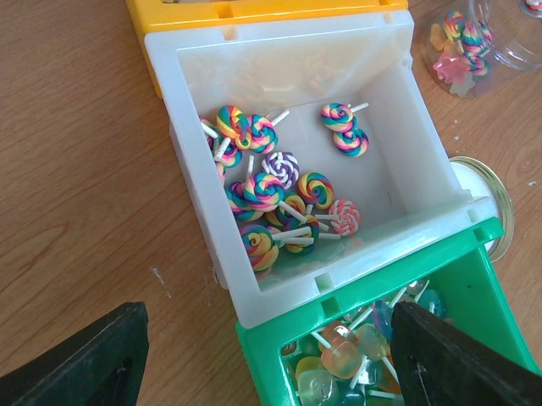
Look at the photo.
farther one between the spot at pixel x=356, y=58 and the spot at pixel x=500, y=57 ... The spot at pixel x=500, y=57
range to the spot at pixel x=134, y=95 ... 20.2 cm
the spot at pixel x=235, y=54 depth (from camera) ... 14.8 cm
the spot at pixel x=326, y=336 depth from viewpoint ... 19.2 cm
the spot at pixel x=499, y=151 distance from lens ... 29.4 cm
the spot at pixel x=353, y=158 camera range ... 23.9 cm
